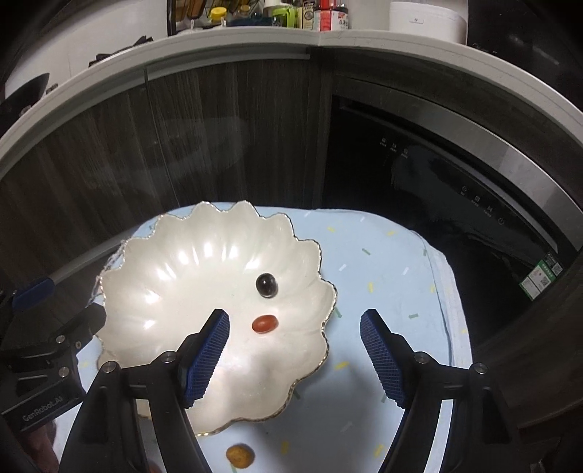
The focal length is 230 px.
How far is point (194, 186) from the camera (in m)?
0.47
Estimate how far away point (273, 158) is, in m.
0.54
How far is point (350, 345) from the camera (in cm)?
23.7
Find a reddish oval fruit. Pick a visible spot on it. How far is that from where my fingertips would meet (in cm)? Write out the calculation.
Where the fingertips would meet: at (295, 312), depth ≈ 12.9 cm
Reddish oval fruit: at (264, 324), depth ≈ 23.9 cm
Ahead = object depth − fingertip depth = 23.9 − 12.9 = 11.0 cm
Right of the fingertips ≈ -3.3 cm
Down from the fingertips ≈ 4.5 cm
Total distance = √(ahead² + right² + down²) = √(11.0² + (-3.3)² + 4.5²) = 12.3 cm
